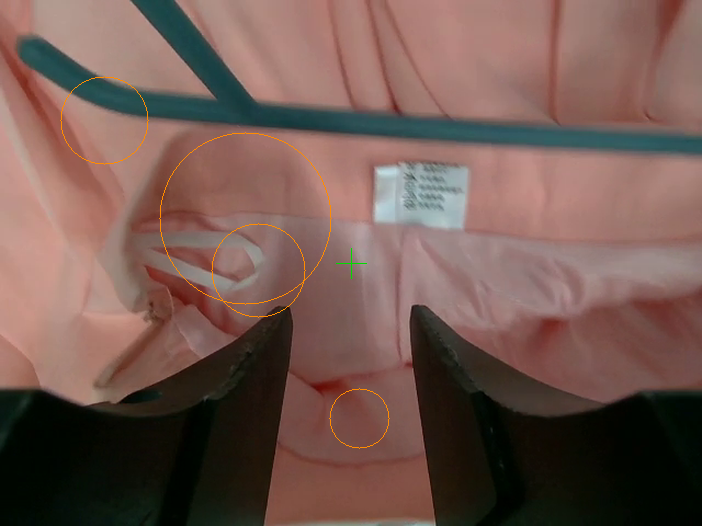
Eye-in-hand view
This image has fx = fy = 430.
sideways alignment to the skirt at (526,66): right 8.5 centimetres
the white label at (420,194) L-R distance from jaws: right 3.7 centimetres
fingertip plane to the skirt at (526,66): 11.2 centimetres
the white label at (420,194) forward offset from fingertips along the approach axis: 7.4 centimetres
